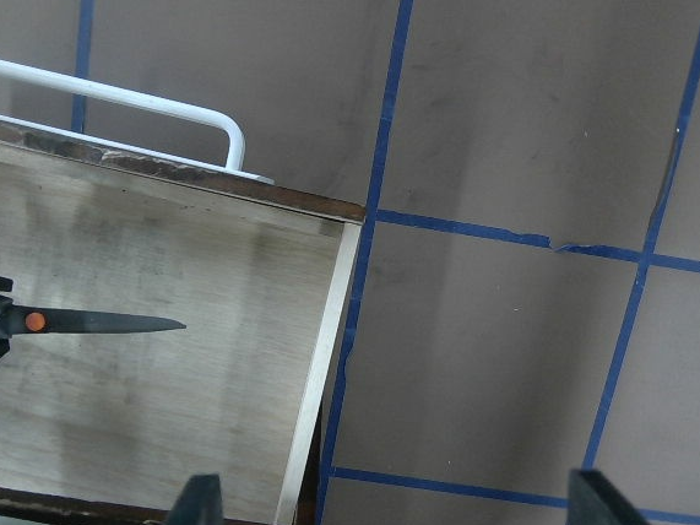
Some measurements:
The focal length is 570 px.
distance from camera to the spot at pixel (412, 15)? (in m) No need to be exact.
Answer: 0.44
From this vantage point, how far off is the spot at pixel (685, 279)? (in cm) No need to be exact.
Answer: 48
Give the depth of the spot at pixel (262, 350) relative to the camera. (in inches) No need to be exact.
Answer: 14
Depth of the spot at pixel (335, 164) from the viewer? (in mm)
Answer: 464
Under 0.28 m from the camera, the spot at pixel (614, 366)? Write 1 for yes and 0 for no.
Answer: 0
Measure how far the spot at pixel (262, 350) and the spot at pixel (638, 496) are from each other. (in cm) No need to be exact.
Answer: 40
